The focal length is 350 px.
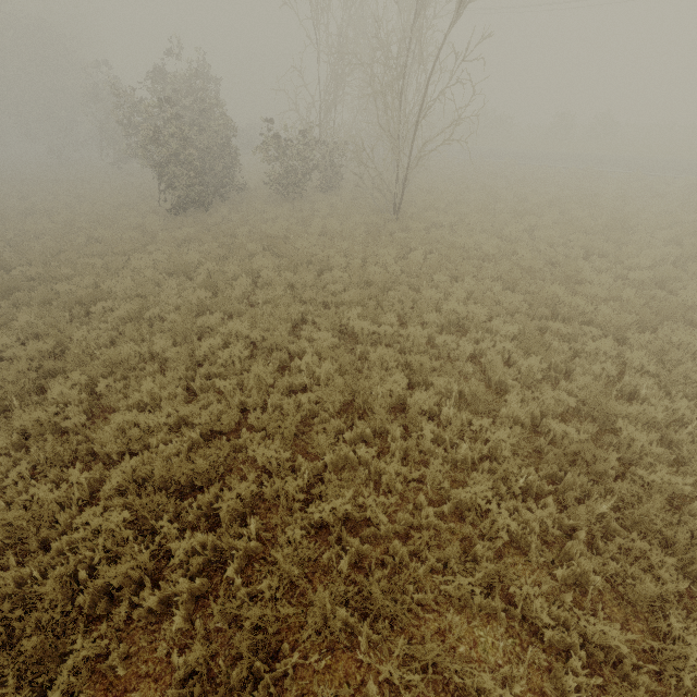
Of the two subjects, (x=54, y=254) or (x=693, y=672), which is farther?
(x=54, y=254)

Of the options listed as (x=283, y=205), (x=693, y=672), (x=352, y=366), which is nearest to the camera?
(x=693, y=672)

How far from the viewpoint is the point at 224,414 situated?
21.1 ft

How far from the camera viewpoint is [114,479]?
4.95 m

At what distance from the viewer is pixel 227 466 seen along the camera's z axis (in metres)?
5.68

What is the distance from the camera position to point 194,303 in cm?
976

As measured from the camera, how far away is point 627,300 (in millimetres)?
8453

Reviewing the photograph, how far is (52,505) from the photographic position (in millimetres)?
4801

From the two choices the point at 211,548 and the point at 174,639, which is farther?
the point at 211,548

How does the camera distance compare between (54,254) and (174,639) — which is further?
(54,254)

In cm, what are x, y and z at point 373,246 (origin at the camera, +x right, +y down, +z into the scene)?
(92, -381, 1305)

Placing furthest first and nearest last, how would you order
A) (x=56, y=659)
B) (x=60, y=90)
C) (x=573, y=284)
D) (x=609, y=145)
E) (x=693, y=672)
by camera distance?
(x=60, y=90) → (x=609, y=145) → (x=573, y=284) → (x=56, y=659) → (x=693, y=672)

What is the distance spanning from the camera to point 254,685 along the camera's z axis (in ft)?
11.6

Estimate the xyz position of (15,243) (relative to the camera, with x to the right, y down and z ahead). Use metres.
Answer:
(-14.15, -4.47, 14.82)

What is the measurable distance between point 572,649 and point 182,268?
41.0ft

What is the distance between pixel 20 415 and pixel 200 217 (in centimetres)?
1271

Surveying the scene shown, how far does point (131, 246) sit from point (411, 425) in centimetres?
1312

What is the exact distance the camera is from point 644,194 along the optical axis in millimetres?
17469

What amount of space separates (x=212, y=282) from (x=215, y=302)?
0.61m

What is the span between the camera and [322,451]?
221 inches

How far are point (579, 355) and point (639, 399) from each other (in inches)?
60.3
